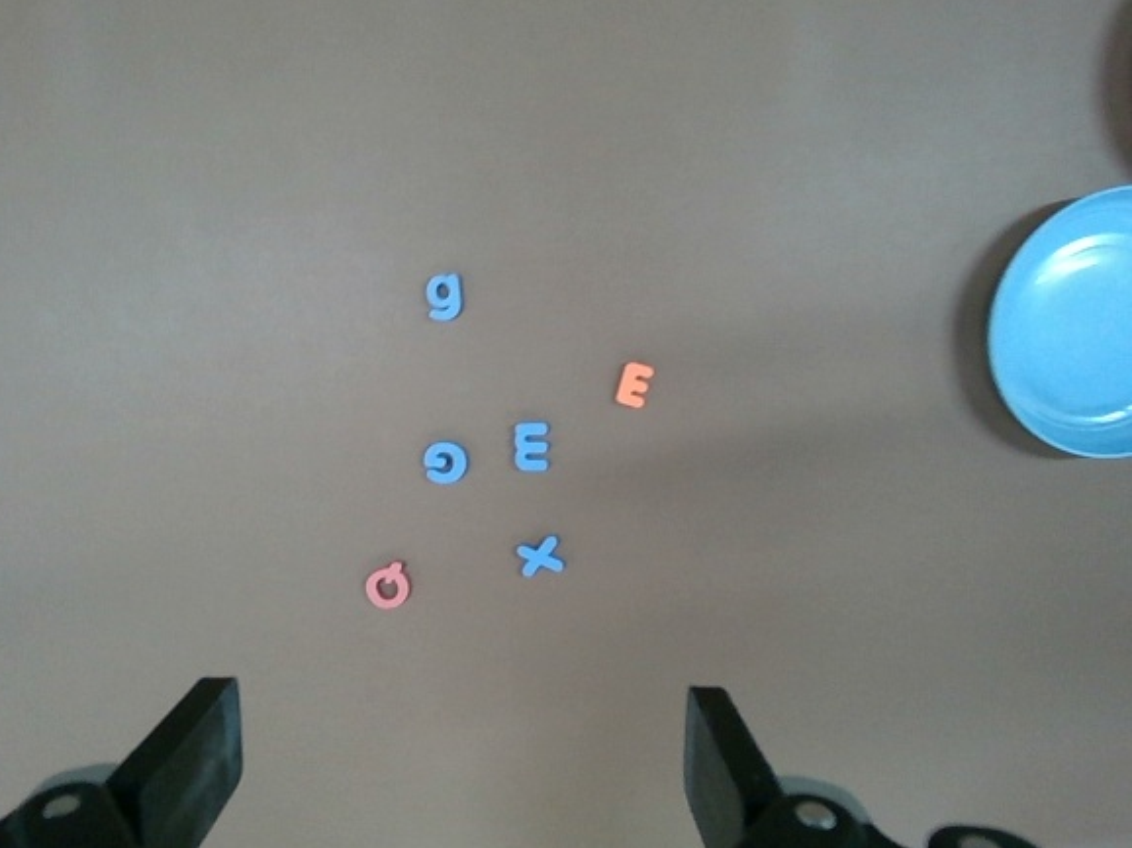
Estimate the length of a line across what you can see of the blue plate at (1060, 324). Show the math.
Real size ≈ 17.3 cm
Edges: (1060, 212), (1060, 447)
Size in pixels = 447 − 212 = 235 px
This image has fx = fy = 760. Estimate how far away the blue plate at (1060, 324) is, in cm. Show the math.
Depth = focal length × real size ÷ size in pixels = 760 × 17.3 ÷ 235 = 55.9 cm
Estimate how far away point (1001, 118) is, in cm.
55.1
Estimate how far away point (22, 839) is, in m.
0.099
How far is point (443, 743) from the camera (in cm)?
61.6
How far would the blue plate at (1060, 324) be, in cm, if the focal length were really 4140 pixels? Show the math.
Depth = focal length × real size ÷ size in pixels = 4140 × 17.3 ÷ 235 = 304.8 cm
